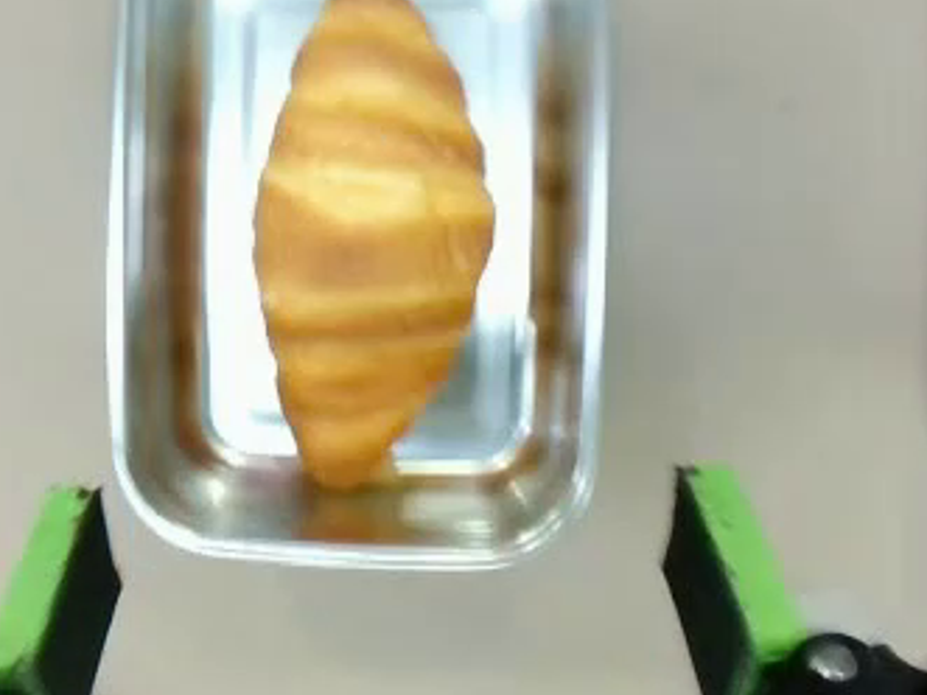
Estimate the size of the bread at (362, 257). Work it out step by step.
Actual size: about 13.0 cm
Edges: (305, 465), (427, 27)
Size in pixels = sqrt((427 - 305)^2 + (465 - 27)^2) = 455 px
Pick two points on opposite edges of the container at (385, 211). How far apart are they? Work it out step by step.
Actual size: about 12.8 cm
Edges: (113, 202), (603, 219)
Size in pixels = sqrt((603 - 113)^2 + (219 - 202)^2) = 490 px
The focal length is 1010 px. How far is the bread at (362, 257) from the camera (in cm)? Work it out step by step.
Distance from the camera = focal length * actual size / size in pixels = 1010 * 13.0 / 455 = 28.9 cm
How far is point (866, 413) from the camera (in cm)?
30.1
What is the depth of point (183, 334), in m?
0.304
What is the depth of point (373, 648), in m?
0.315
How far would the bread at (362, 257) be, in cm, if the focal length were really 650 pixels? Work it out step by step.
Distance from the camera = focal length * actual size / size in pixels = 650 * 13.0 / 455 = 18.6 cm
